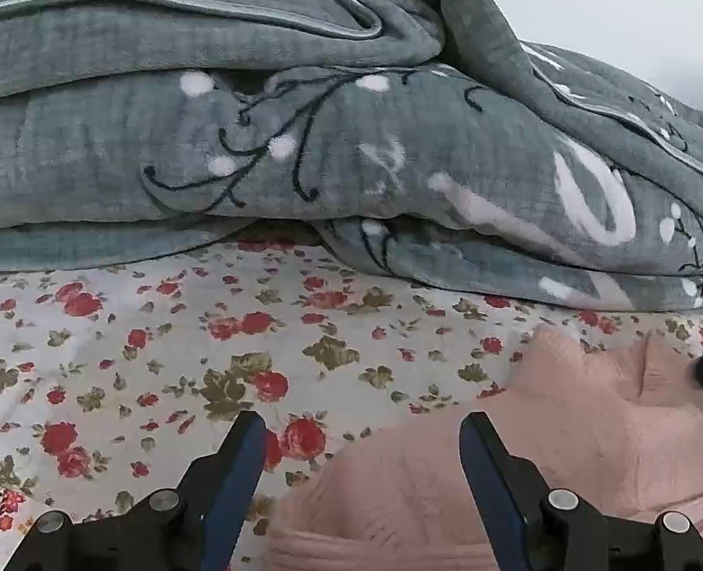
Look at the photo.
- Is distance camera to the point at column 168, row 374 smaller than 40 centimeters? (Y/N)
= Y.
